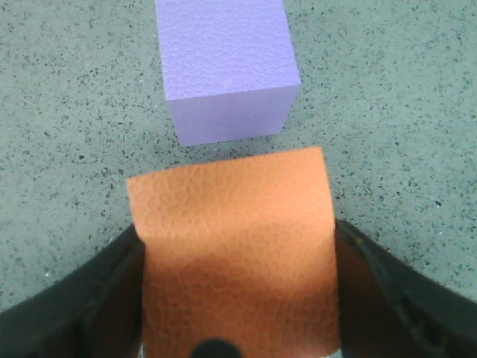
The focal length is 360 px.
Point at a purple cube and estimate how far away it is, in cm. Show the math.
Location: (231, 70)
Edge pixels: (163, 73), (294, 58)
Span in the image = √((294 − 163)² + (73 − 58)²) = 132 px
Physical span ≈ 5.8 cm
Depth = focal length × physical span ÷ span in the image = 360 × 5.8 ÷ 132 = 15.8 cm
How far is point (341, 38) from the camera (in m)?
0.24
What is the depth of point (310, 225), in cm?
10.6
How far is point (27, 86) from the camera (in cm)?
22.0
